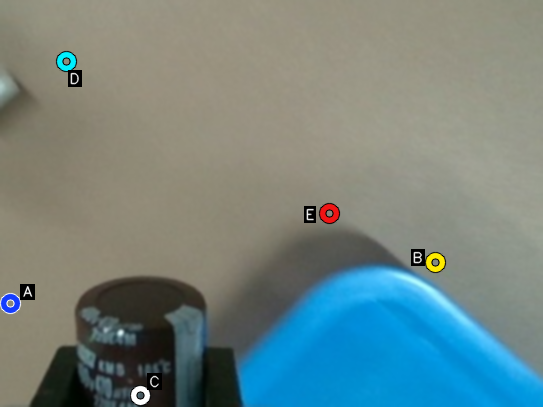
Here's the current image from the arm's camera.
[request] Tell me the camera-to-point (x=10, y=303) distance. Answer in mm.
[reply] 280 millimetres
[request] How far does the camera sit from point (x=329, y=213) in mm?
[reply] 286 millimetres
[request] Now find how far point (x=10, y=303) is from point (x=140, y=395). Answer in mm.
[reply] 178 millimetres
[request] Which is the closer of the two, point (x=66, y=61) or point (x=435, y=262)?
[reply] point (x=66, y=61)
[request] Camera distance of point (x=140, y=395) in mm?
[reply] 130 millimetres
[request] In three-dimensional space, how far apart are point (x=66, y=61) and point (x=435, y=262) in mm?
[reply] 189 millimetres
